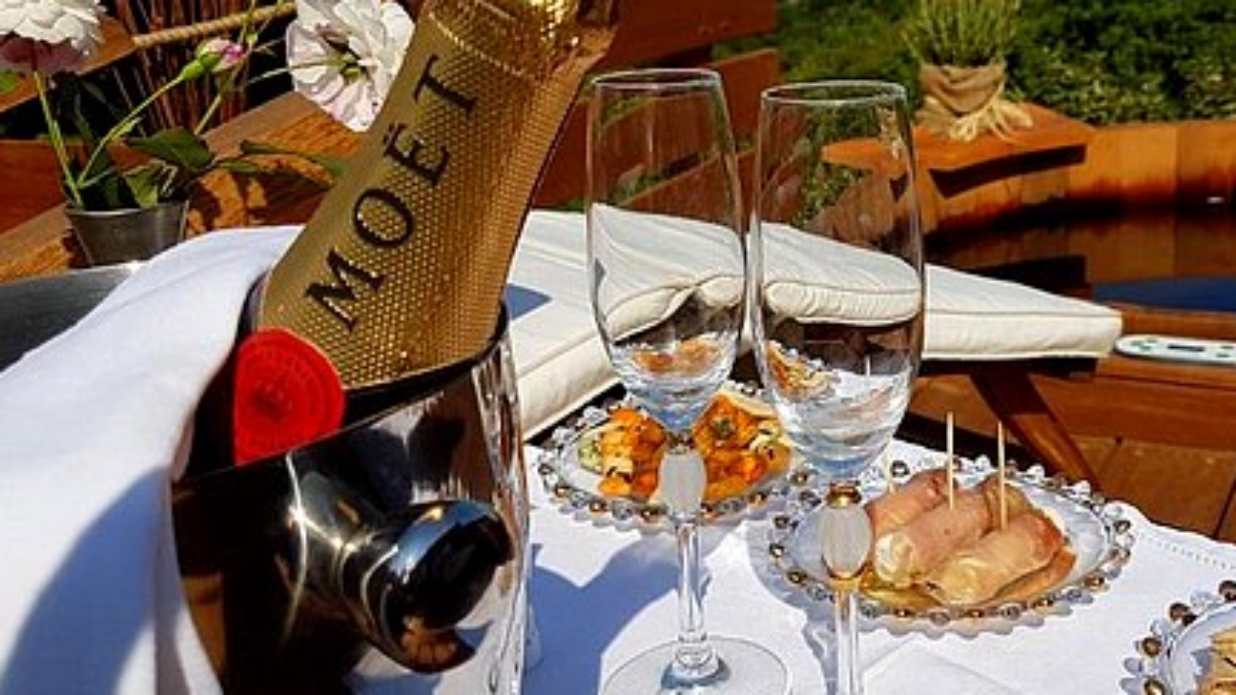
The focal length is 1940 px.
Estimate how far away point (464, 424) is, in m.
0.470
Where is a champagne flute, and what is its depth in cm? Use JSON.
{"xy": [839, 421], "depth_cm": 66.1}
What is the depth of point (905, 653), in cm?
73.4
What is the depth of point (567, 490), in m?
0.865
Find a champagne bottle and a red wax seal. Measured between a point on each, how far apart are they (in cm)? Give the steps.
Champagne bottle: at (470, 104), depth: about 48.9 cm
Red wax seal: at (281, 396), depth: about 50.2 cm
Offset across the image: about 9.1 cm
Depth offset = 50.2 - 48.9 = 1.3 cm
Distance = sqrt(offset across the image^2 + depth offset^2) = sqrt(9.1^2 + 1.3^2) = 9.2 cm
